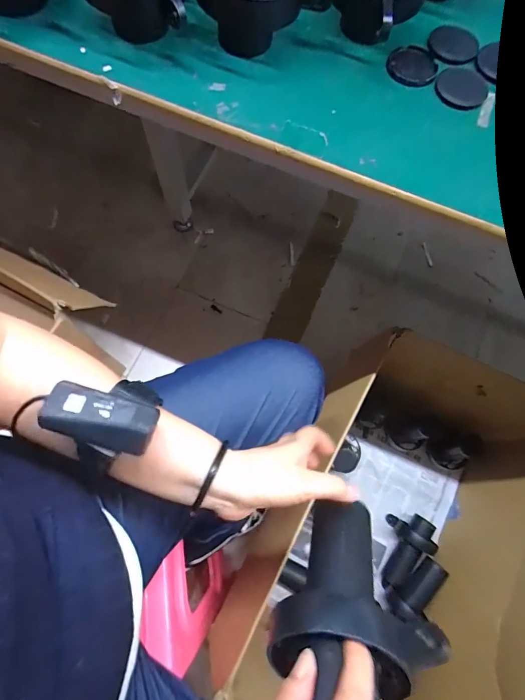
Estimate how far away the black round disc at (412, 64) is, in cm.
37.4
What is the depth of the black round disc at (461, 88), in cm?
36.6
